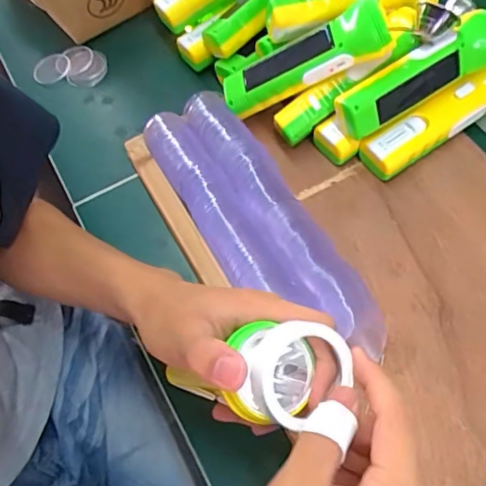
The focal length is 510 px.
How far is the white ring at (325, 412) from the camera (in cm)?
25.2
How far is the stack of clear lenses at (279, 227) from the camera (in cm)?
46.3
